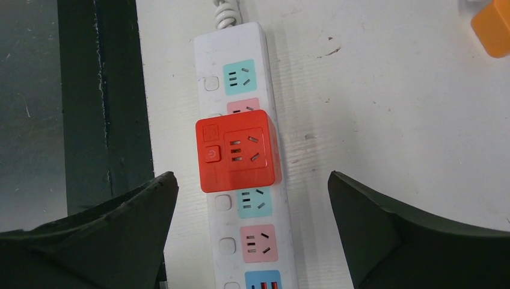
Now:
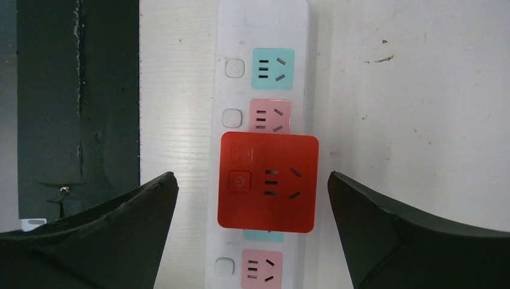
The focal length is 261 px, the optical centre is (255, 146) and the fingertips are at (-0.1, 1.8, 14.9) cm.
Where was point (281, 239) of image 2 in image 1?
[270, 213]
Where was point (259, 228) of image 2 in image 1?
[233, 188]
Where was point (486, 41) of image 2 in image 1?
[415, 18]
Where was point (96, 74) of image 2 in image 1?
[116, 115]
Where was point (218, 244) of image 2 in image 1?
[219, 227]
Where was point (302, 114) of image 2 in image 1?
[268, 105]
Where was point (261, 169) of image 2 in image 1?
[227, 142]
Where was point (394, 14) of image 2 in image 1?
[333, 16]
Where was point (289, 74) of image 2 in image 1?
[253, 78]
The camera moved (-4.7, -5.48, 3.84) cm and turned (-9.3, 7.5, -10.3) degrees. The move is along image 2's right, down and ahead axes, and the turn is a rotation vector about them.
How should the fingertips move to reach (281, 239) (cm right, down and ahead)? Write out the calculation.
Match in image 1: (270, 213)
Lens distortion: small
Corrected for the turn = (270, 213) rotated by (9.3, -7.5, 10.3) degrees = (228, 168)
Parallax in y = 168 - 239 = -71 px
Pixels from centre = 168 - 146 = 22 px
Depth = (focal length × move down - pixels from centre × move ahead) / parallax = (261 × (-5.48) - 22 × 3.84) / (-71) = (-1430.28 - 84.48) / (-71) = -1514.76 / (-71) = 21.3 cm
Right of the camera = (x - centre x) × depth / focal length = (281 - 255) × 21.3 / 261 = 2.1 cm
Down from the camera = (y - centre y) × depth / focal length = (239 - 146) × 21.3 / 261 = 7.6 cm
Offset = (right, down, depth) - fingertips = (2.1, 7.6, 21.3) - (-0.1, 1.8, 14.9) = (2.2, 5.8, 6.4) cm
Between the fingers? no
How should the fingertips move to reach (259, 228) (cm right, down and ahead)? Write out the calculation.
Match in image 1: (233, 188)
Lens distortion: small
Corrected for the turn = (233, 188) rotated by (9.3, -7.5, 10.3) degrees = (195, 138)
Parallax in y = 138 - 228 = -90 px
Pixels from centre = 138 - 146 = -8 px
Depth = (focal length × move down - pixels from centre × move ahead) / parallax = (261 × (-5.48) - (-8) × 3.84) / (-90) = (-1430.28 - (-30.72)) / (-90) = -1399.56 / (-90) = 15.6 cm
Right of the camera = (x - centre x) × depth / focal length = (259 - 255) × 15.6 / 261 = 0.2 cm
Down from the camera = (y - centre y) × depth / focal length = (228 - 146) × 15.6 / 261 = 4.9 cm
Offset = (right, down, depth) - fingertips = (0.2, 4.9, 15.6) - (-0.1, 1.8, 14.9) = (0.3, 3.1, 0.7) cm
Between the fingers? no
